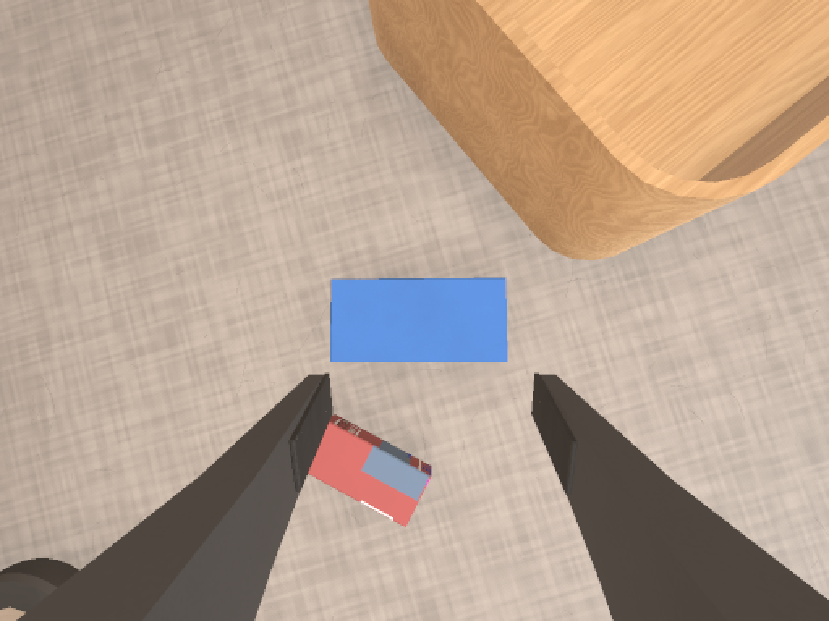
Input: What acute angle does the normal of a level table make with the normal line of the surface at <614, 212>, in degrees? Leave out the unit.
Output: 90
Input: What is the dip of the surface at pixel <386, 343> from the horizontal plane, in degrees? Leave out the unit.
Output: 0
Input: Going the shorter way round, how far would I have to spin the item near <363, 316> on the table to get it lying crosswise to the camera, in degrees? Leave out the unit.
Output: 0
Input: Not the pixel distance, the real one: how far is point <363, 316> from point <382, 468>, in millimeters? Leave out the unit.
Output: 86
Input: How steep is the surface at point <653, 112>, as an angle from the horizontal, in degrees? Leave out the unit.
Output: 0
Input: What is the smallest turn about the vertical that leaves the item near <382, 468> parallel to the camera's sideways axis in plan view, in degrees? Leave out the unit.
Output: 27
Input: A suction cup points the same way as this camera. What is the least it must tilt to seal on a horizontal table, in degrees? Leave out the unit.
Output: 5
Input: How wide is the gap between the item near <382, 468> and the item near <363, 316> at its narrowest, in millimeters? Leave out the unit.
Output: 34
